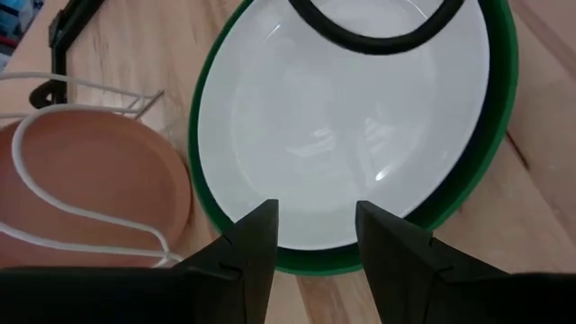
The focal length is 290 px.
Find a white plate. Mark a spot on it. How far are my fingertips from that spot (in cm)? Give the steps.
Where the fingertips would meet: pixel (317, 215), depth ≈ 11.0 cm
White plate: pixel (351, 126), depth ≈ 23.7 cm
Ahead = object depth - fingertip depth = 23.7 - 11.0 = 12.7 cm
Right of the fingertips ≈ 3.9 cm
Down from the fingertips ≈ -5.0 cm
Distance = √(ahead² + right² + down²) = √(12.7² + 3.9² + (-5.0)²) = 14.2 cm
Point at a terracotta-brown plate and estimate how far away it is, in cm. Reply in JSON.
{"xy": [90, 180], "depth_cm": 28.7}
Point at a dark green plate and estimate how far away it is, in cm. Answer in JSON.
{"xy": [474, 162], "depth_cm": 16.5}
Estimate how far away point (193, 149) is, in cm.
29.0
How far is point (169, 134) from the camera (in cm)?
37.4
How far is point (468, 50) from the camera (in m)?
0.179
